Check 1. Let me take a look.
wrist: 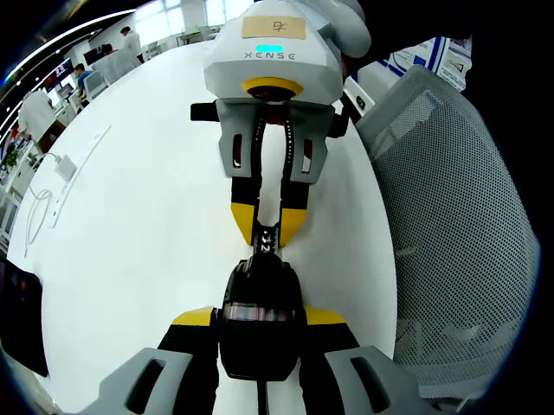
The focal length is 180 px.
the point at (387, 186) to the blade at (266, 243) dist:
8 in
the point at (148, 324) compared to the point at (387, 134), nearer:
the point at (148, 324)
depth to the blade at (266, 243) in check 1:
7 in
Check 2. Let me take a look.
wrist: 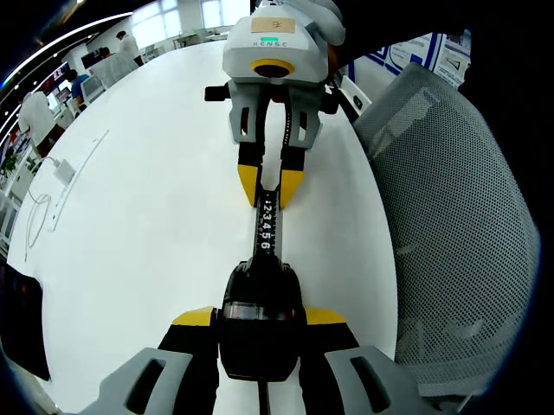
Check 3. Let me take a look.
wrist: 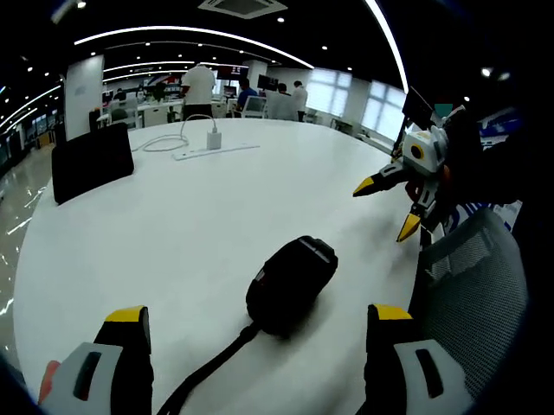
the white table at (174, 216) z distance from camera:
10 in
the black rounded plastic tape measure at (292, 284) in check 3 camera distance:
5 in
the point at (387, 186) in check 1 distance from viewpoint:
10 in
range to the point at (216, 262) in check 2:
7 in
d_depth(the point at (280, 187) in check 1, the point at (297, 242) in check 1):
1 in
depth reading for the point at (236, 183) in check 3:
15 in
